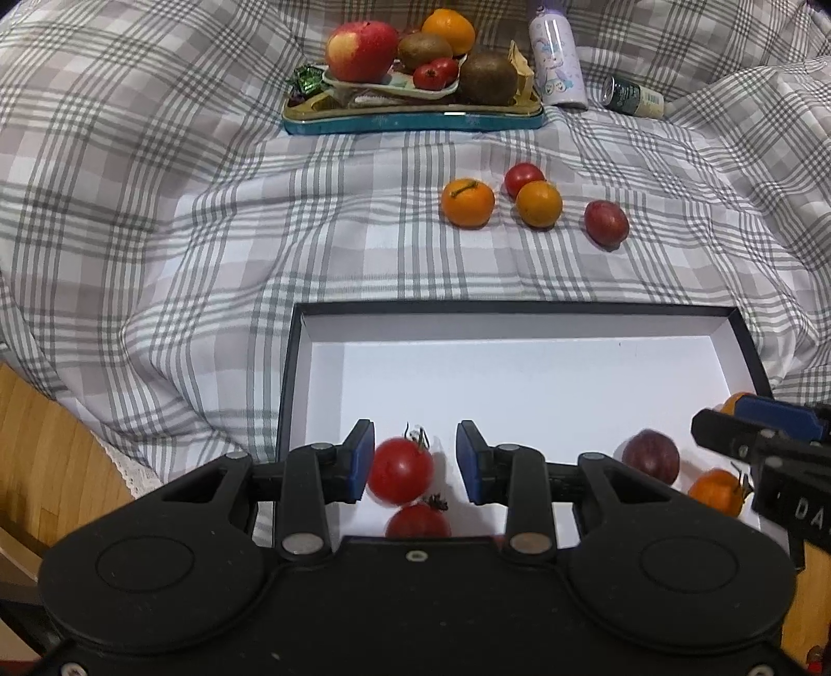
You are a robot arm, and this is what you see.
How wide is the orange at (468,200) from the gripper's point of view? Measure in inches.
Probably around 1.7 inches.
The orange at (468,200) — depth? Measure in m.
I'd say 0.286 meters.
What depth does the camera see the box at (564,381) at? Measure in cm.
It's roughly 24.4 centimeters from the lens.
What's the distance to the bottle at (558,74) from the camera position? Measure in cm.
It's roughly 41.2 centimeters from the lens.
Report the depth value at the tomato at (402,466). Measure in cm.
18.4 centimeters.
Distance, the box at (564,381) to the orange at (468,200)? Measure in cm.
I'd say 15.4 centimeters.
